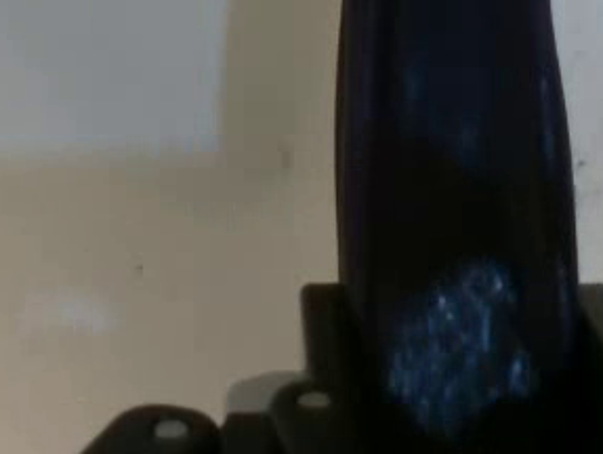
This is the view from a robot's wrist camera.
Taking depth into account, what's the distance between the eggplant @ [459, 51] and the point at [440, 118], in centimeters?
0.9
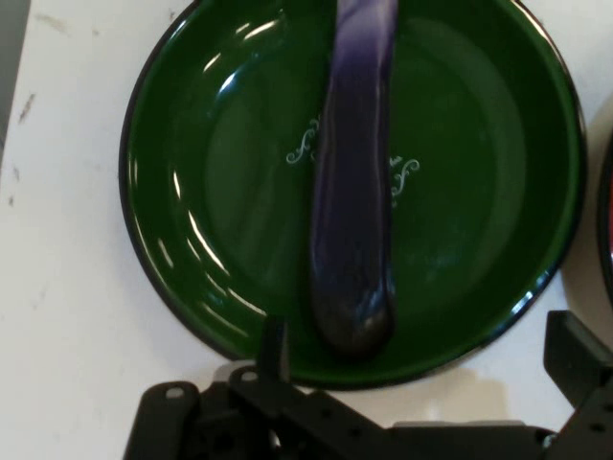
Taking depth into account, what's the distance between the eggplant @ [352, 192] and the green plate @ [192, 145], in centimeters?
10.1
